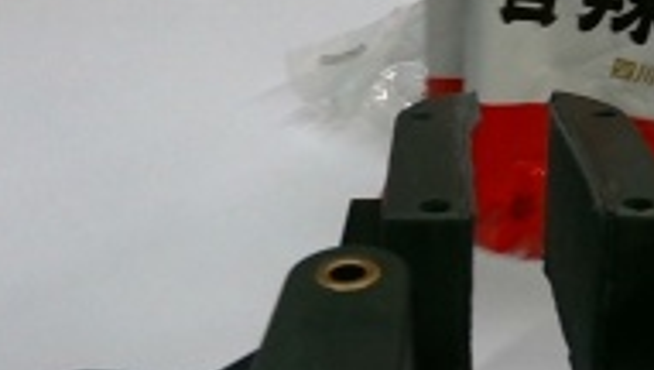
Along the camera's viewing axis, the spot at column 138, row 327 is 0.272 metres out.
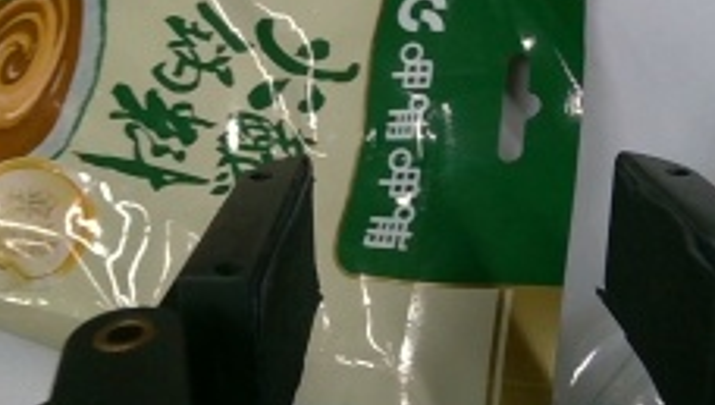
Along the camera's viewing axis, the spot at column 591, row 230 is 0.140 metres out.
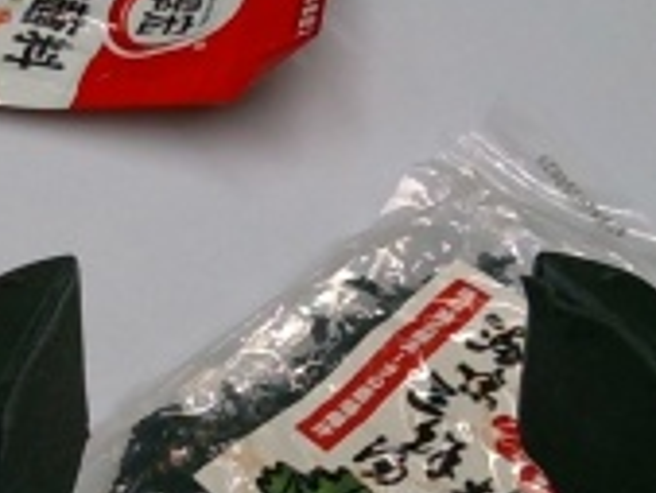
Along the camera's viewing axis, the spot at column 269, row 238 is 0.317 metres out.
